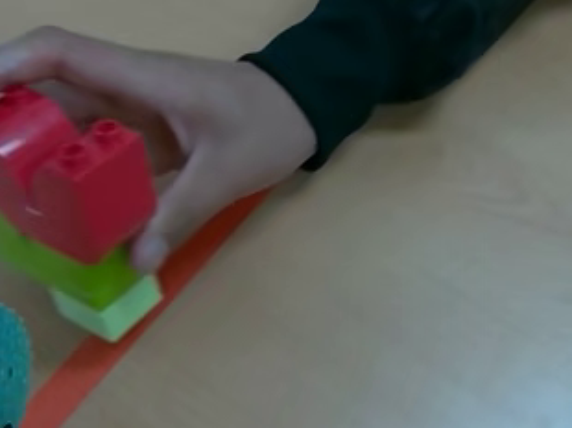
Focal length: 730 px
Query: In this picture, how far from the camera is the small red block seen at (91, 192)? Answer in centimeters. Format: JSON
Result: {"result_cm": 25.8}
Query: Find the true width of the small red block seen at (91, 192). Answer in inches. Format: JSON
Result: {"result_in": 2.1}
